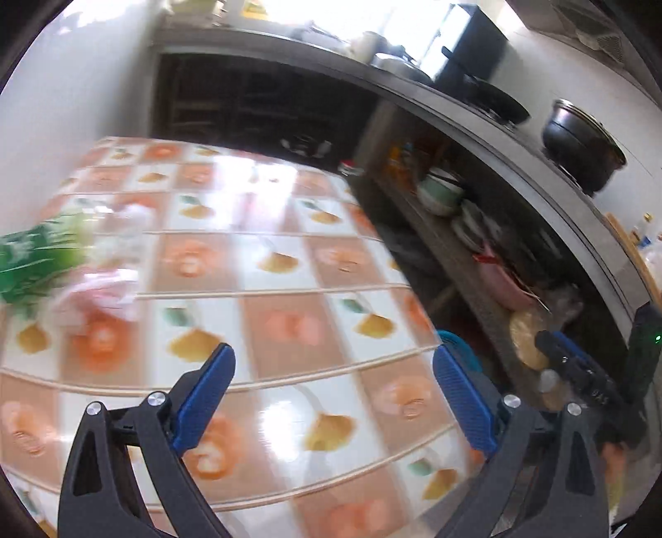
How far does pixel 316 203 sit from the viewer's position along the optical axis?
1.379 feet

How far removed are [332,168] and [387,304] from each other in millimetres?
948

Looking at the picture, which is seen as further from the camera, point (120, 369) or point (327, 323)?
point (327, 323)

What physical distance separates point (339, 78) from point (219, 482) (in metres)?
1.279

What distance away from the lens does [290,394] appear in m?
0.204

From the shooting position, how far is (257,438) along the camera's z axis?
16.7 cm

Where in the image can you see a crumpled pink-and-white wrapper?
(104, 286)

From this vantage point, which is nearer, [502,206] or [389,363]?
[389,363]

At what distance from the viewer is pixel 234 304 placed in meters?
0.243

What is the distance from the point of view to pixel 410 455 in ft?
0.629

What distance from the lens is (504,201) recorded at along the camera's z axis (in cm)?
88.3

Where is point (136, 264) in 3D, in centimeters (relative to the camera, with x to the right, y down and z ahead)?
(-21.5, -1.6, 22.1)

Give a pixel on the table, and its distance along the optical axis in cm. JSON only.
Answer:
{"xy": [290, 290], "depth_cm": 28.1}

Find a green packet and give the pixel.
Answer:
[37,257]

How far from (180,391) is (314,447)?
0.492 feet

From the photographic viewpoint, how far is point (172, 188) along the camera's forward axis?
0.321 metres

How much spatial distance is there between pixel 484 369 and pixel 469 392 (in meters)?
0.920

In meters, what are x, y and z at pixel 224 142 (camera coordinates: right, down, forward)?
(-0.606, -0.777, 1.215)

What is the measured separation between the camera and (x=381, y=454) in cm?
18.7

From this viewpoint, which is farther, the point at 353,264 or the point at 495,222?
the point at 495,222
